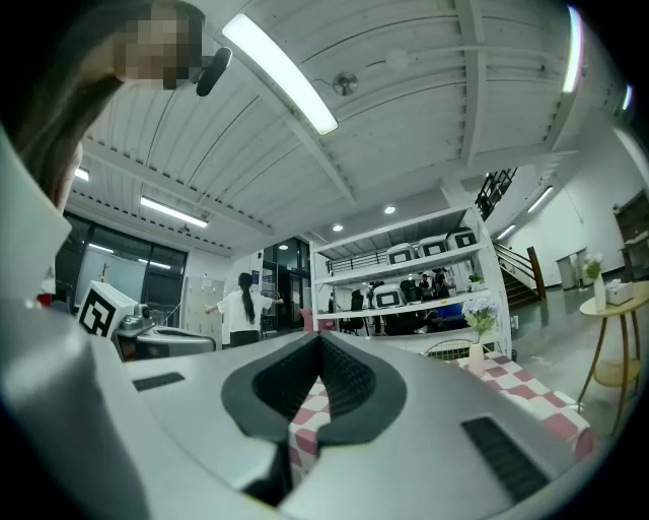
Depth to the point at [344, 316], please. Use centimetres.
158.7 cm

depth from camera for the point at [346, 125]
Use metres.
1.406 m

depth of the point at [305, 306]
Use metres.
6.271 m

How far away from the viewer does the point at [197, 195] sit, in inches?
79.7 in

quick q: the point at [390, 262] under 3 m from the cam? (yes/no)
yes

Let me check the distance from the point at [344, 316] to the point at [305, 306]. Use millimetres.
4985 mm

